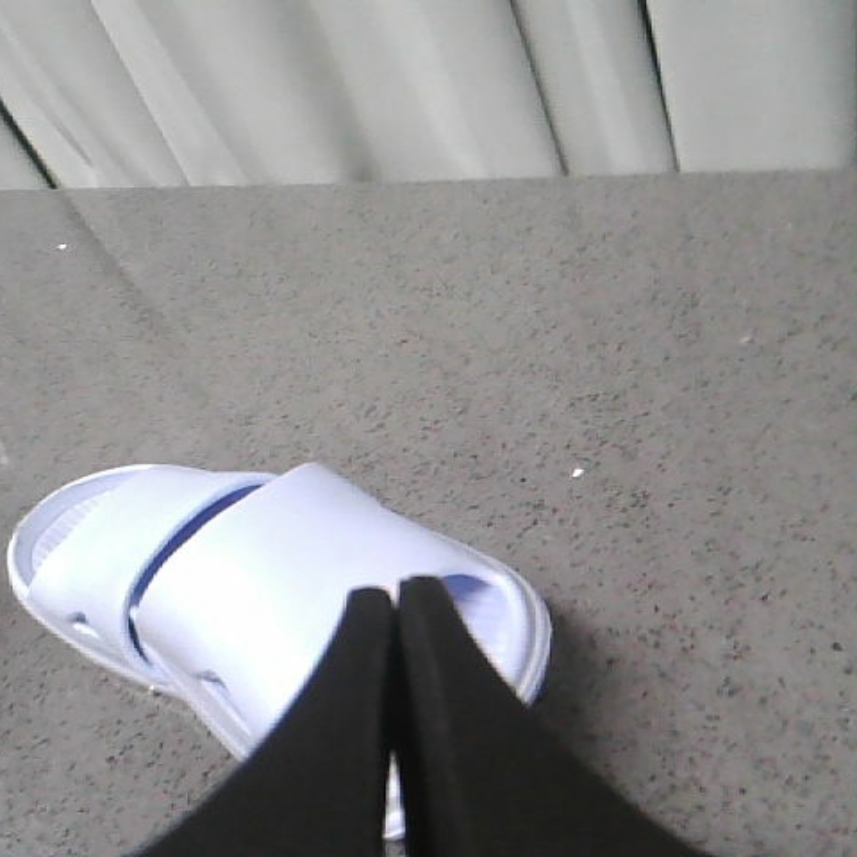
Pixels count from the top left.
**Compared with the jaws, is the slipper on the left or the right?**
left

**After going 2 inches forward, am I still short of the slipper?**
yes

